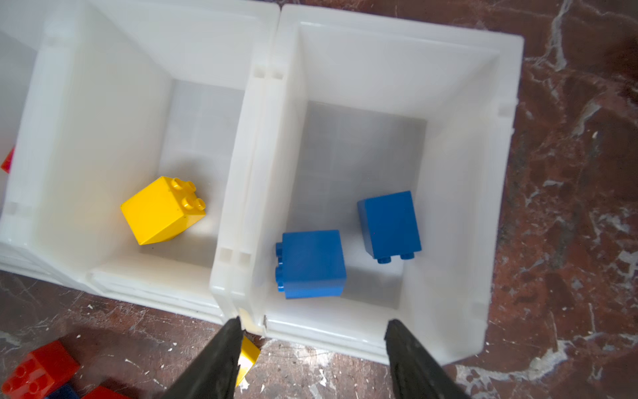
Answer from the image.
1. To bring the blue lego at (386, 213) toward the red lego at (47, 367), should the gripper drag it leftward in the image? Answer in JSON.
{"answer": "yes"}
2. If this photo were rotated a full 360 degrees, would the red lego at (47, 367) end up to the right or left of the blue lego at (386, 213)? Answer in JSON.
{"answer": "left"}
